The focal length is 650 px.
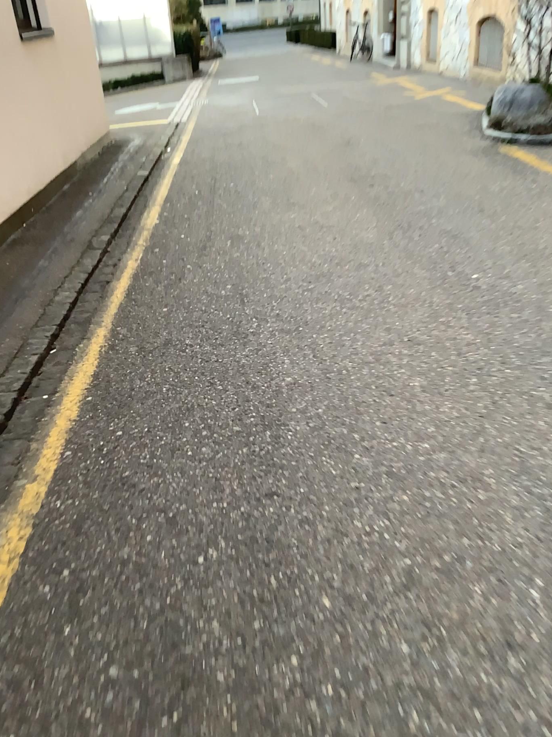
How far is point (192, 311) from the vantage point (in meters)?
3.39

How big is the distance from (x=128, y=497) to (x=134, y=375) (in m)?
0.85

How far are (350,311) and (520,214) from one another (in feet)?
6.17

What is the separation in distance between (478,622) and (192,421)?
126cm

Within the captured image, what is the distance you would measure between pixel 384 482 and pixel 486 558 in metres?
0.41

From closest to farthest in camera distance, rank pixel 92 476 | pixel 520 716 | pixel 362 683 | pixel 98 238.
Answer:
pixel 520 716, pixel 362 683, pixel 92 476, pixel 98 238

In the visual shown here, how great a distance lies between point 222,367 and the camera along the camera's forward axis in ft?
9.17

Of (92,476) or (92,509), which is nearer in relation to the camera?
(92,509)

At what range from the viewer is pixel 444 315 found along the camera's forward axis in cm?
304

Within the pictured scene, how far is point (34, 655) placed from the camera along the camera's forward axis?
5.10ft

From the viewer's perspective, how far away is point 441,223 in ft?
14.1

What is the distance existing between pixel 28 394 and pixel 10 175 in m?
2.67

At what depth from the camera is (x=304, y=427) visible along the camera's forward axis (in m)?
2.31

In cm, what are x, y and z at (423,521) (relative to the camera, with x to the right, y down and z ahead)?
(41, 43, 183)

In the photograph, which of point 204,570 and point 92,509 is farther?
point 92,509

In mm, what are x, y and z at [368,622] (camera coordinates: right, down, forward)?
(220, 602, 1543)

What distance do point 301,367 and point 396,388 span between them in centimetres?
43

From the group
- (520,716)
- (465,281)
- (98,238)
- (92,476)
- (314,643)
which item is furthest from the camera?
(98,238)

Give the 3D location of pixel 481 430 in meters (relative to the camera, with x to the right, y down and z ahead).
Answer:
(0.69, 0.21, 2.19)

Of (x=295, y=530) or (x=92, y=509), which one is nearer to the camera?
(x=295, y=530)

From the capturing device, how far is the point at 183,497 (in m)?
2.03

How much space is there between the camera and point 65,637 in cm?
159

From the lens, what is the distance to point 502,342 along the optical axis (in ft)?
9.00
